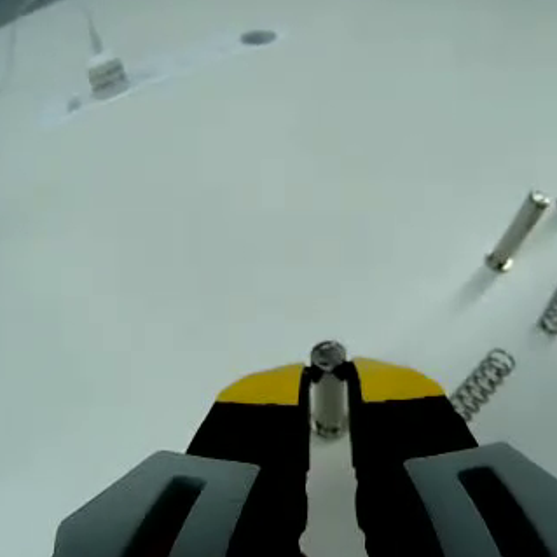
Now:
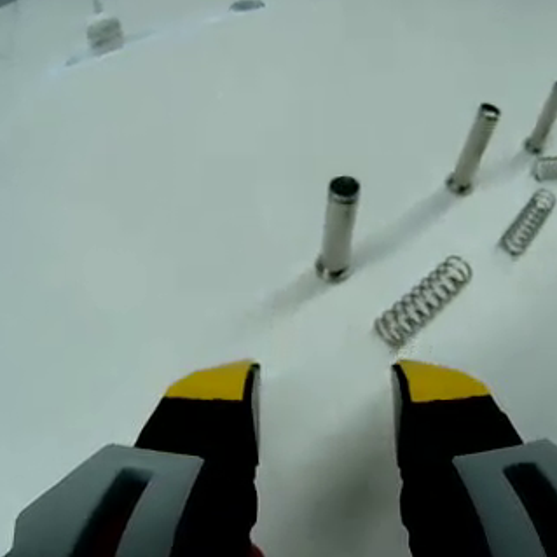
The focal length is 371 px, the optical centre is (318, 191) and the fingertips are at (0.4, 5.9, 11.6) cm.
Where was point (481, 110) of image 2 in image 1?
[530, 195]
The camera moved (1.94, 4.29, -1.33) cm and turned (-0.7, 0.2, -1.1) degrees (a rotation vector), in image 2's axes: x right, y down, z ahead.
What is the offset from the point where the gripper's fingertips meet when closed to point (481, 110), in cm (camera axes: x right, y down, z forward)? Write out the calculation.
In image 1: (530, 195)
Lens distortion: too large to triangulate
Depth by eye ≈ 17.1 cm
Right of the camera ≈ 8.2 cm
Down from the camera ≈ -4.1 cm
From the fingertips = (right, down, depth) - fingertips = (8.2, -4.1, 17.1) - (0.4, 5.9, 11.6) = (7.8, -10.0, 5.5) cm
Between the fingers? no
